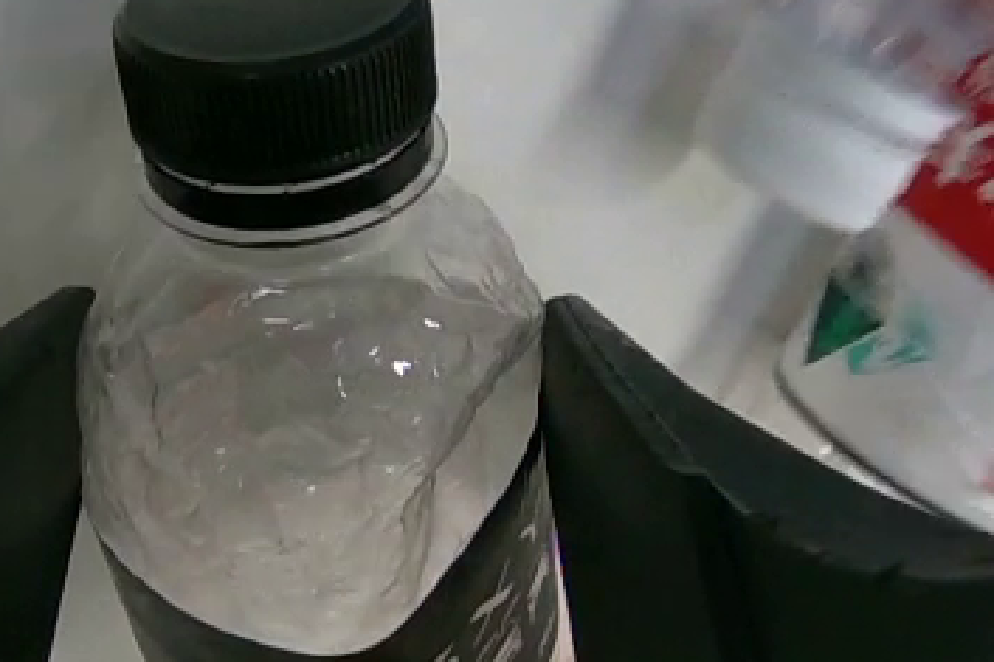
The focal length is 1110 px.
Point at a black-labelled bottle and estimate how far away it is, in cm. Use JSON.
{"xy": [319, 485], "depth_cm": 11.8}
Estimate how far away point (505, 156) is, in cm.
18.4
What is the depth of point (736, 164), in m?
0.157
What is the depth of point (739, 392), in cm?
23.3
